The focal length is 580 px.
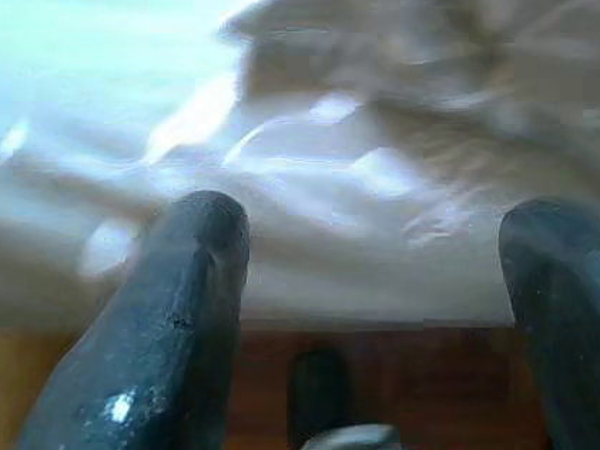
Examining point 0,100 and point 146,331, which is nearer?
point 146,331

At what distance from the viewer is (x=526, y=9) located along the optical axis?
197mm

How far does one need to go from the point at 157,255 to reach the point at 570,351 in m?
0.054

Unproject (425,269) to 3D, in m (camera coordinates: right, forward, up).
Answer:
(0.053, 0.245, -0.019)

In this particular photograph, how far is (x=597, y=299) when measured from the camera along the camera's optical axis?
67mm

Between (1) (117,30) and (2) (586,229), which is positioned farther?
(1) (117,30)

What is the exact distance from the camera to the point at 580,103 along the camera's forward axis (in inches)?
8.43

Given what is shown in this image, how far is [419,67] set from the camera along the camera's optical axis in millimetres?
225

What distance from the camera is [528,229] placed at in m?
0.091

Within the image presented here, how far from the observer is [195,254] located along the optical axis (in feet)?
0.246

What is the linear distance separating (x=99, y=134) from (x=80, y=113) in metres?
0.012

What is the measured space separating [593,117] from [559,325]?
0.550ft

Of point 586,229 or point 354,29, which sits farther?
point 354,29

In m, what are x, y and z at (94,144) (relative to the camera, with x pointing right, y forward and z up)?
(-0.083, 0.241, 0.033)

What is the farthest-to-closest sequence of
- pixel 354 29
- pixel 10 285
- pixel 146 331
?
pixel 10 285
pixel 354 29
pixel 146 331

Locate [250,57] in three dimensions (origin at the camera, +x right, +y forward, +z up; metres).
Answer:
(-0.021, 0.242, 0.070)

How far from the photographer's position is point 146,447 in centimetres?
5.6

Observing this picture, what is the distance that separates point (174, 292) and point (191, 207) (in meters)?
0.026

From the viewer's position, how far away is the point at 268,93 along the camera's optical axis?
24.0 cm

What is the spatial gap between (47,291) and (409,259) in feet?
0.502

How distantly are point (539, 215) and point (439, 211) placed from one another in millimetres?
150

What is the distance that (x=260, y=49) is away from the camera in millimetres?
240

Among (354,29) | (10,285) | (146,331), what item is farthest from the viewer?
(10,285)
